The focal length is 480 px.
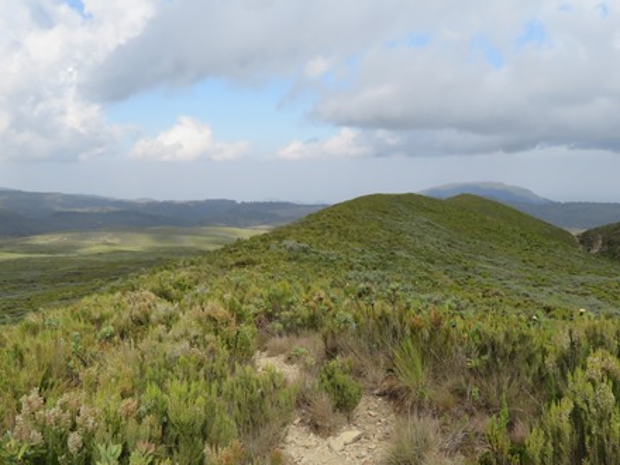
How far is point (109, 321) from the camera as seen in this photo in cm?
908

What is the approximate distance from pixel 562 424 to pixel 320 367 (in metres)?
4.18

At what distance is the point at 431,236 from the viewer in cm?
4716

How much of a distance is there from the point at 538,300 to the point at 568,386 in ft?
82.0

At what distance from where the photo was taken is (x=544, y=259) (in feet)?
161

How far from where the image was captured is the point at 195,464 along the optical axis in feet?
11.6

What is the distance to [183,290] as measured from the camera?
13485 mm

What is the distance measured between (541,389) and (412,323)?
2.30 meters

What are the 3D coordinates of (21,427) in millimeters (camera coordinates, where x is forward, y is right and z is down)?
(3374, -1909, 1329)

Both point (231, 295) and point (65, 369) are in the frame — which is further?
point (231, 295)

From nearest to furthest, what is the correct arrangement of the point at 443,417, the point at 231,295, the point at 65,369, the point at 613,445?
the point at 613,445 < the point at 443,417 < the point at 65,369 < the point at 231,295

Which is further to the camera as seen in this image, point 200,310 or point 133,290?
point 133,290

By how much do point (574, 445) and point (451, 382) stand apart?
2507 mm

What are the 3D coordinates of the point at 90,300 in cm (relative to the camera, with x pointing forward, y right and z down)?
(1279, -542, 181)

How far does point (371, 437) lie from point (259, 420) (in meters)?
1.16

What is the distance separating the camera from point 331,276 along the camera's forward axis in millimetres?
19054

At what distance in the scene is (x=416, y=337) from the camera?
630 centimetres

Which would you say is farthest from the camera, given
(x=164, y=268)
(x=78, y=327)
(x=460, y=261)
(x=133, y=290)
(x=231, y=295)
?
(x=460, y=261)

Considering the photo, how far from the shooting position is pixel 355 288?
1367cm

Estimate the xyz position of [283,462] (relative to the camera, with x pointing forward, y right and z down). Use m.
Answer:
(4.23, -0.23, 2.09)

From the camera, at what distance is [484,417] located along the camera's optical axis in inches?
173

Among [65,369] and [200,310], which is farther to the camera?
[200,310]

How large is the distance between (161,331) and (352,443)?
13.4 ft
